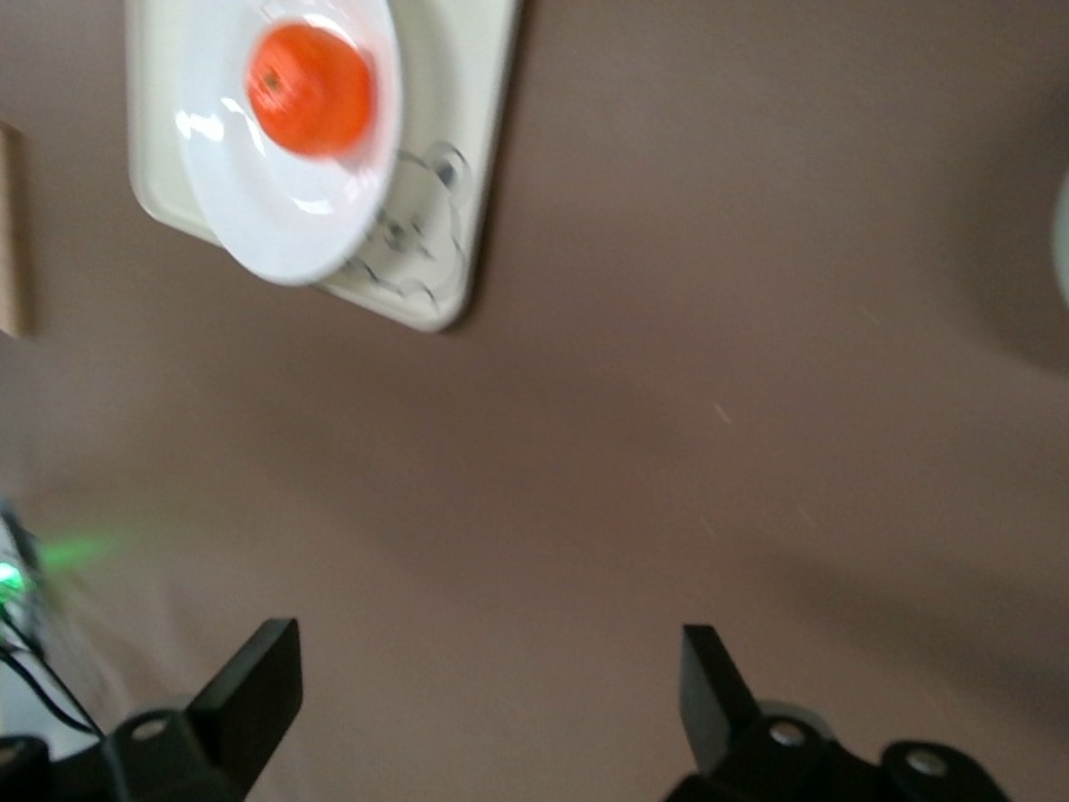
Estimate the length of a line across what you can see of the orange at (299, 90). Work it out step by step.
Physical size ≈ 7.8 cm
Endpoints: (246, 90), (374, 90)
Size in pixels = 374 - 246 = 128 px
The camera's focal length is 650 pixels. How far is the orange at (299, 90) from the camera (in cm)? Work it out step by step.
Depth = focal length · physical size / size in pixels = 650 · 7.8 / 128 = 39.6 cm
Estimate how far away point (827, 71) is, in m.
0.277
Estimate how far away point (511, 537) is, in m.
0.428
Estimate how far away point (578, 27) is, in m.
0.333
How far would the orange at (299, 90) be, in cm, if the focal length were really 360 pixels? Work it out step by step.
Depth = focal length · physical size / size in pixels = 360 · 7.8 / 128 = 21.9 cm
